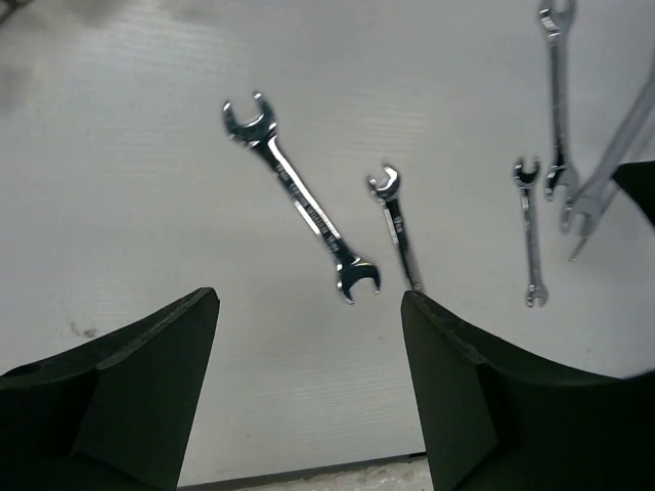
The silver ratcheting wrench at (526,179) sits 25.0 cm from the gripper's fingertips.
